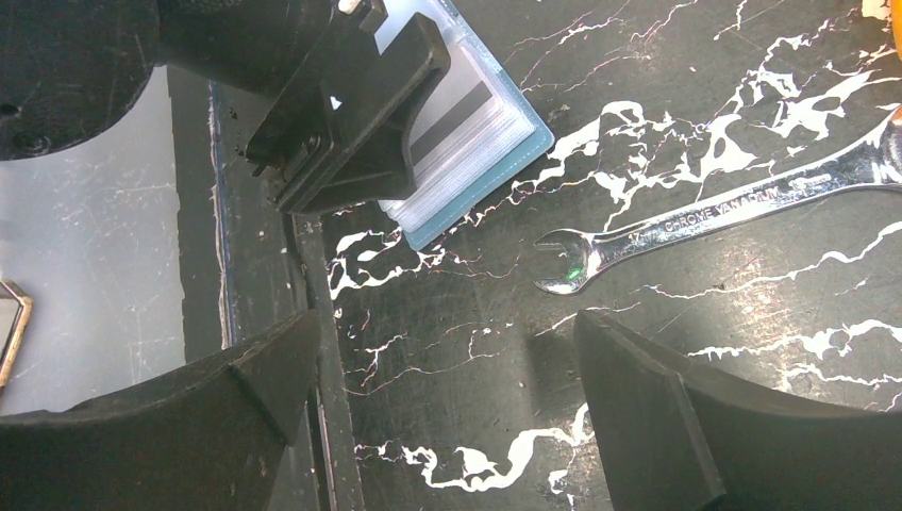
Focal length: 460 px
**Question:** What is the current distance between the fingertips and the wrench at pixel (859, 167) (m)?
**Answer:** 0.182

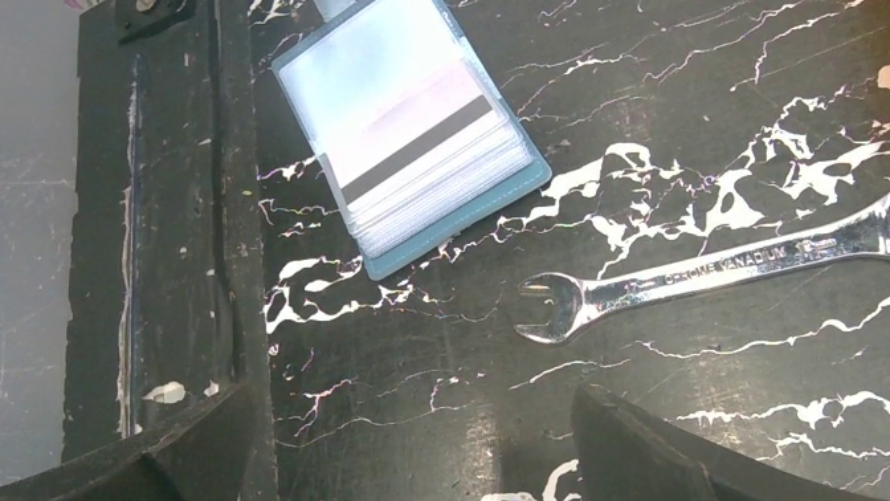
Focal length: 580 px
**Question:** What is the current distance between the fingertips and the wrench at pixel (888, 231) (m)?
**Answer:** 0.205

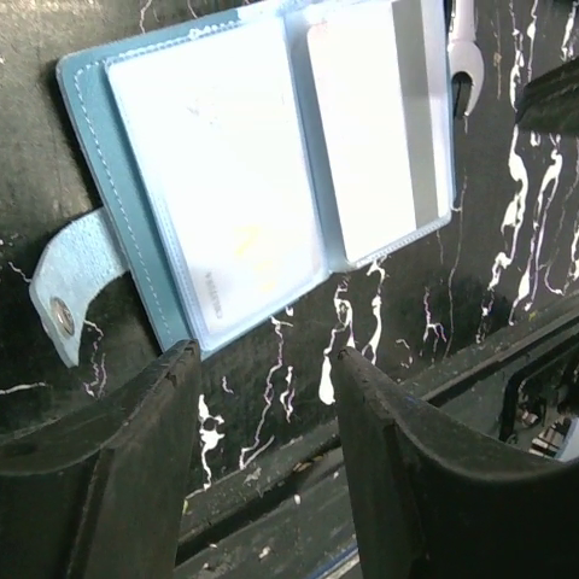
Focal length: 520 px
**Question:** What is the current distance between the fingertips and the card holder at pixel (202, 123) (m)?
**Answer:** 0.071

